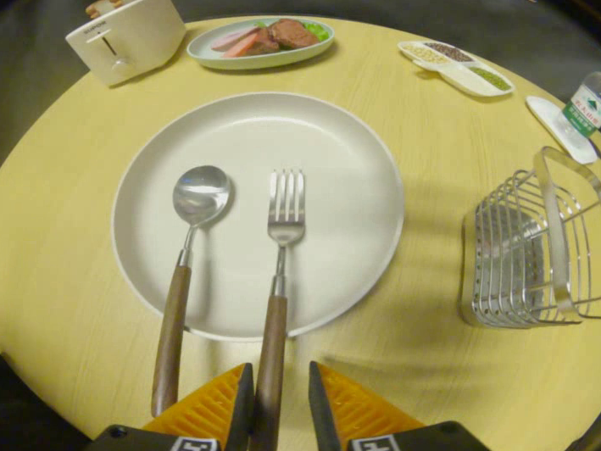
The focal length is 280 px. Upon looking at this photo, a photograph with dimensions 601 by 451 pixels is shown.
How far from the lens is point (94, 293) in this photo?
178 millimetres

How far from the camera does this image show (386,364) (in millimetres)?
152

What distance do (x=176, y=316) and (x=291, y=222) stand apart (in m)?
0.10

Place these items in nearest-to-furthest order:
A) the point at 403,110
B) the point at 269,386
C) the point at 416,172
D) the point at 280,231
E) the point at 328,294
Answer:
the point at 269,386
the point at 328,294
the point at 280,231
the point at 416,172
the point at 403,110

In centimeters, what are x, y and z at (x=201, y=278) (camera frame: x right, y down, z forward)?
(-6.9, 4.1, 18.0)

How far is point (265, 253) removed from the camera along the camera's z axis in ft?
0.61

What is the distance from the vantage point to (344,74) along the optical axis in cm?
28.6

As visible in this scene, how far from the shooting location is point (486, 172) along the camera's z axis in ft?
0.71

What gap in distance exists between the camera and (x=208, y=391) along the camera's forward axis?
0.331ft

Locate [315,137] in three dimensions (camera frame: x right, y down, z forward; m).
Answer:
(0.014, -0.087, 0.228)

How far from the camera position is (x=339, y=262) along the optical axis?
17.6 centimetres

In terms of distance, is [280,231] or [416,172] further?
[416,172]

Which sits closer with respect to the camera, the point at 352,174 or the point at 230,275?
the point at 230,275

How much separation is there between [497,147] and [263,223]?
0.26 metres

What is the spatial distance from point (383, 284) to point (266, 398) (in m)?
0.11

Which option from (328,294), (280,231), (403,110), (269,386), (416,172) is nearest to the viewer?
(269,386)

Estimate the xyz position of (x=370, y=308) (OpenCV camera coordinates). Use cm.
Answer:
(4.6, 6.1, 17.0)

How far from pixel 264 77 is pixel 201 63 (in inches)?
4.13

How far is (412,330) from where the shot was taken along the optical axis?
16.2cm

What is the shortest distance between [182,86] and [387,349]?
39.7 cm

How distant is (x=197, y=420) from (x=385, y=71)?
1.333 ft

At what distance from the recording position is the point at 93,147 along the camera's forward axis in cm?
26.2

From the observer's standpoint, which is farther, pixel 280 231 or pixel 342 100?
pixel 342 100
